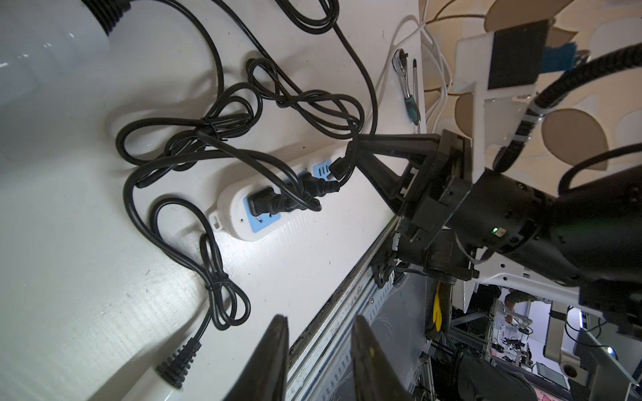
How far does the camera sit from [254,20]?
213 mm

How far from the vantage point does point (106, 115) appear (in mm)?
147

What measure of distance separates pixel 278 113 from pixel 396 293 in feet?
1.50

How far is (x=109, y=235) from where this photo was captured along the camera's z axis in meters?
0.15

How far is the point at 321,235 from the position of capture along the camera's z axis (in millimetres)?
318

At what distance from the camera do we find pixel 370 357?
70mm

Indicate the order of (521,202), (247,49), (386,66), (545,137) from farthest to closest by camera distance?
(545,137) → (386,66) → (247,49) → (521,202)

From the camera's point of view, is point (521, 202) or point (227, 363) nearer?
point (521, 202)

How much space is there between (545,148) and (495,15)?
290 mm

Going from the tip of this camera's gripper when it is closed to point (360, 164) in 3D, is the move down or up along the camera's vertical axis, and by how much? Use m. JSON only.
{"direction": "up", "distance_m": 0.083}

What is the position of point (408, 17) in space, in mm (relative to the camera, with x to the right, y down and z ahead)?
(174, -334, 438)

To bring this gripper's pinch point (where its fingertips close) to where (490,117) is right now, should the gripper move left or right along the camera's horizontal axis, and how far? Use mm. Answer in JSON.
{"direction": "right", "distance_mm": 119}

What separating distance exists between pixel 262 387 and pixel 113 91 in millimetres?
188

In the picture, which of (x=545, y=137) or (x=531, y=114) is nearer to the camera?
(x=531, y=114)

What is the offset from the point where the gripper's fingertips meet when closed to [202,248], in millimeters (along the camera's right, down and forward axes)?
(-102, -10, 100)

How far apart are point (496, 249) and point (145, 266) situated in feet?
0.93

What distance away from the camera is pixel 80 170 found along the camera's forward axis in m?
0.14

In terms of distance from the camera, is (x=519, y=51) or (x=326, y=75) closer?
(x=519, y=51)

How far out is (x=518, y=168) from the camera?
553 millimetres

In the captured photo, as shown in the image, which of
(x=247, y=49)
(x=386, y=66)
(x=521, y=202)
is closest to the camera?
(x=521, y=202)

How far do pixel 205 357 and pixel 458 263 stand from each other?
1.287 ft

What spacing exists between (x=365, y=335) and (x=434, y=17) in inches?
26.33

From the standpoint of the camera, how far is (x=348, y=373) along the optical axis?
0.40 meters

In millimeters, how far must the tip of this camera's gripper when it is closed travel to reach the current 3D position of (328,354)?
312

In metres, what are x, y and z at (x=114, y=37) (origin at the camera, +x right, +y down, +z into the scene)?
(-0.134, -0.099, 0.146)

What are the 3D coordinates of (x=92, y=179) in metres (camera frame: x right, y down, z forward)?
(-0.147, -0.012, 0.145)

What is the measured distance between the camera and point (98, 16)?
4.92 inches
